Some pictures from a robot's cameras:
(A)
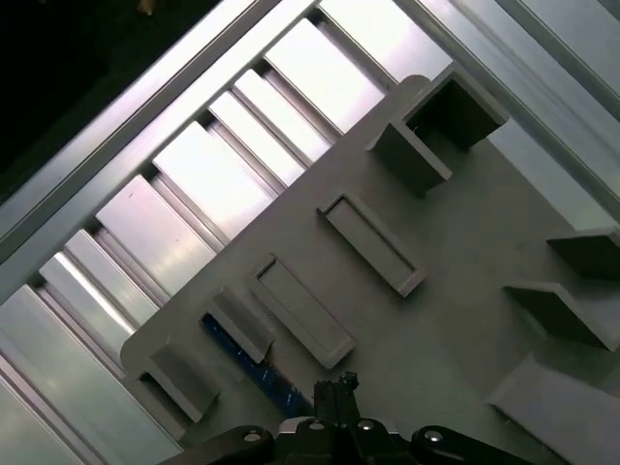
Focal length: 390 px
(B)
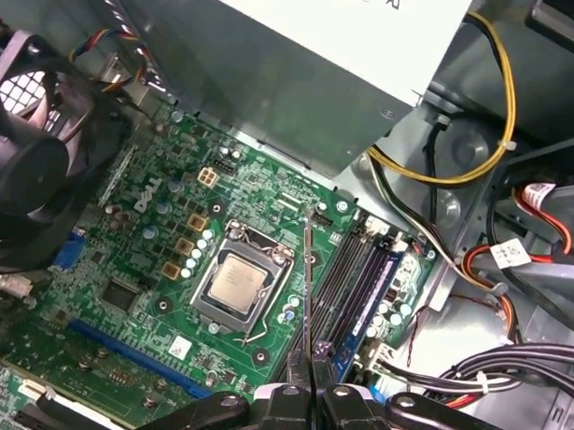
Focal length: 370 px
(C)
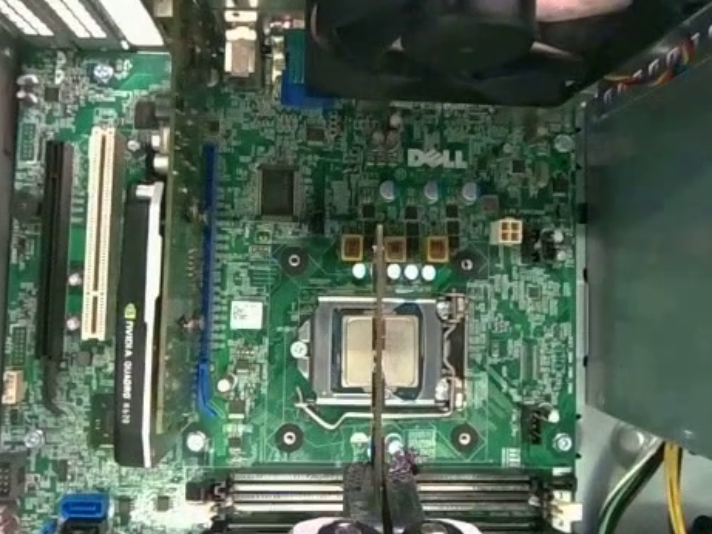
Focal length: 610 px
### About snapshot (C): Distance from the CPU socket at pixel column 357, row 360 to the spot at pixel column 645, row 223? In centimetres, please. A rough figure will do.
Approximately 13cm.

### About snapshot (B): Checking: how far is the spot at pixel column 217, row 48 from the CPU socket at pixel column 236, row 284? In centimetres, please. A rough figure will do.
Approximately 15cm.

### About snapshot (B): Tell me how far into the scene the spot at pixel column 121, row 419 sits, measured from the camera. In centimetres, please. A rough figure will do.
Approximately 18cm.

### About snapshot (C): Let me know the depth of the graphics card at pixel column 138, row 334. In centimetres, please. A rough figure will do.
Approximately 19cm.

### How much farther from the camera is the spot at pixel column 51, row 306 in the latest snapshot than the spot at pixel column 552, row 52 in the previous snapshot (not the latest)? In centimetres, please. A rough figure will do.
5cm.

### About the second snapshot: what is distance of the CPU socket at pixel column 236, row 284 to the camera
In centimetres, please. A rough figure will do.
Approximately 25cm.

